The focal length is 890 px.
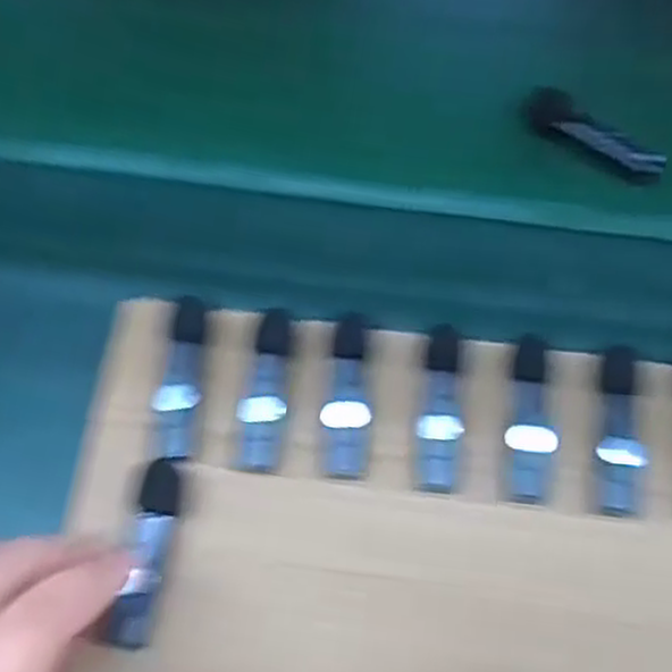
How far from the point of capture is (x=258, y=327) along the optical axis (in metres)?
0.349

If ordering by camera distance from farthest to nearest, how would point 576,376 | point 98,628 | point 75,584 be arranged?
point 576,376 > point 98,628 > point 75,584

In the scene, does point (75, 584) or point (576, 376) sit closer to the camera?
point (75, 584)

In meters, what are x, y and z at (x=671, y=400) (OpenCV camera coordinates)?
(0.129, 0.025, 0.343)

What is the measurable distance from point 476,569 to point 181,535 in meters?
0.108

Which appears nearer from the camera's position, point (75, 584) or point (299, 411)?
point (75, 584)

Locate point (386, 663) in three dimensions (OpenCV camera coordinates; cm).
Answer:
(1.8, 11.7, 31.9)

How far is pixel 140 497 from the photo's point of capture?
325 millimetres

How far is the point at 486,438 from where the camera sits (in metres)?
0.334

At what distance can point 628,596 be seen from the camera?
1.047ft

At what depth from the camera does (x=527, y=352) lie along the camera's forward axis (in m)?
0.346

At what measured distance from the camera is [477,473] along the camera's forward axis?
333 mm

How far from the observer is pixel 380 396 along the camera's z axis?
1.116ft

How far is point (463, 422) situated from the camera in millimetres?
333

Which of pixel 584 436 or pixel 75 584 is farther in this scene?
pixel 584 436

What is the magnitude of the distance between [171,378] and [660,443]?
18.6 centimetres

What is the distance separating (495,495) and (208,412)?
0.367 ft

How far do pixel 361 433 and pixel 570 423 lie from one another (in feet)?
0.258

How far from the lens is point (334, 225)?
40.6 cm

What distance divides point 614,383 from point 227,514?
0.155m

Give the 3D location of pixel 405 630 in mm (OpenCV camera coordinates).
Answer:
(25, 106, 322)

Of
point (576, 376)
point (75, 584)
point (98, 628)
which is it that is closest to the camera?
point (75, 584)
